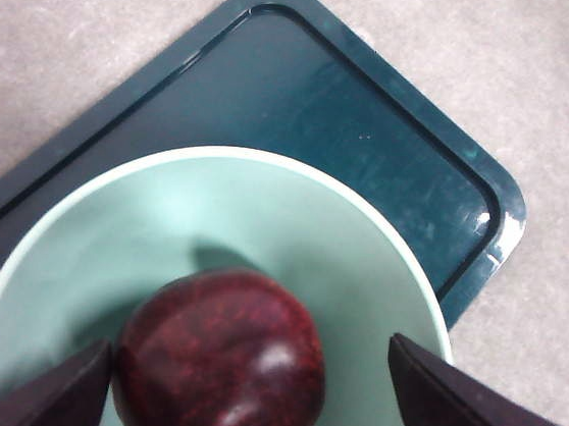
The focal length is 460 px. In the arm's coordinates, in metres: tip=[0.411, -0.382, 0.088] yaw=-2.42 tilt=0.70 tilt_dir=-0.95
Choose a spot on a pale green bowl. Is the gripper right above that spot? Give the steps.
Pale green bowl: pixel (177, 212)
Going straight down, the gripper lands at: (256, 349)
Offset right in the picture ≈ -0.023 m
Offset up in the picture ≈ 0.043 m
Picture right, in the arm's axes = (cos(yaw), sin(yaw)) = (cos(-2.42), sin(-2.42)) = (-0.751, -0.661)
Picture up, in the arm's axes = (-sin(yaw), cos(yaw)) = (0.661, -0.751)
Move = offset right · picture right + offset up · picture up = -0.023 · (-0.751, -0.661) + 0.043 · (0.661, -0.751) = (0.046, -0.017) m
Target = tip + move = (0.411, -0.382) + (0.046, -0.017) = (0.457, -0.399) m
Length of the move = √(0.046² + (-0.017)²) = 0.049 m
Lined up (within 0.02 m)? 0.049 ≥ 0.02, so no
